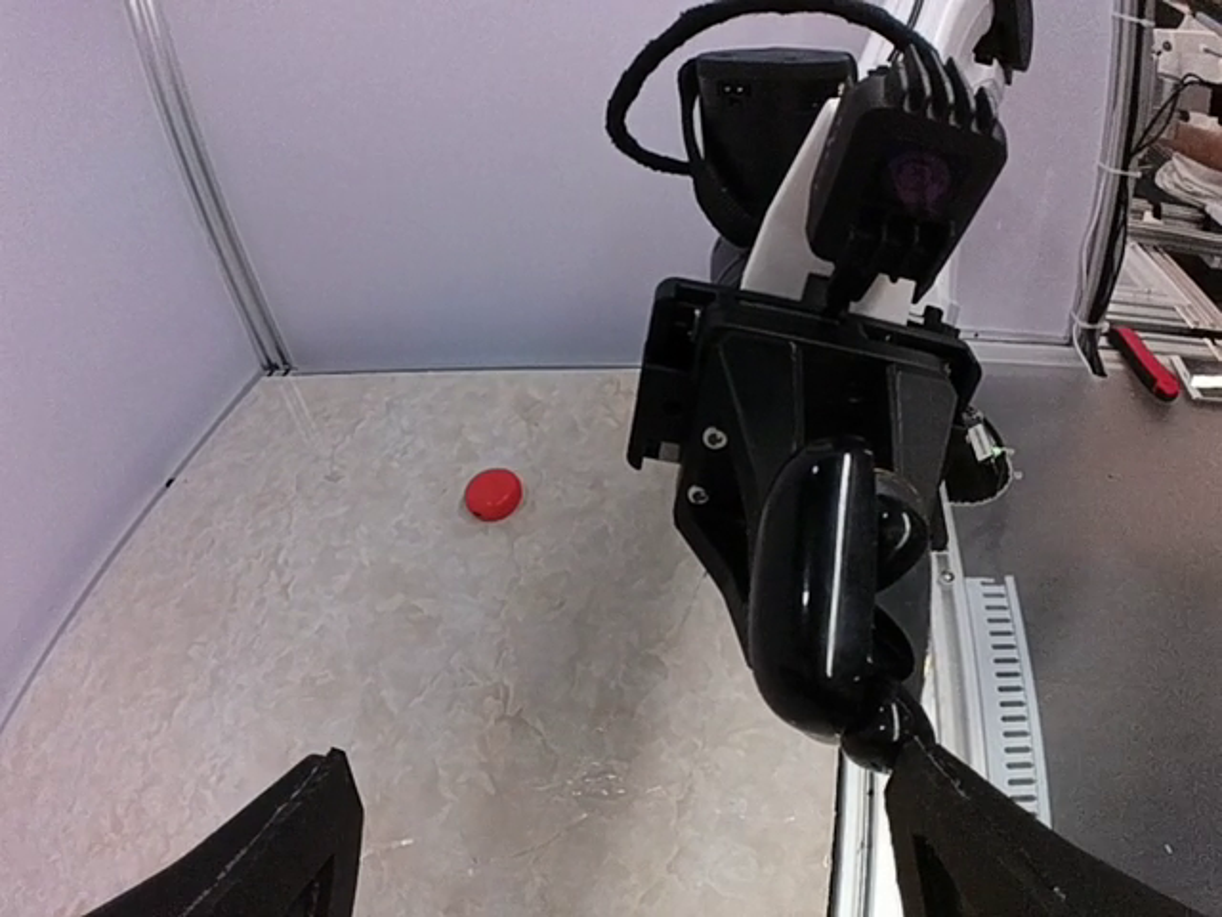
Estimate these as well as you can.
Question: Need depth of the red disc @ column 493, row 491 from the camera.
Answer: Approximately 0.552 meters.

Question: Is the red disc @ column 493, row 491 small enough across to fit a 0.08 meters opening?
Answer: Yes.

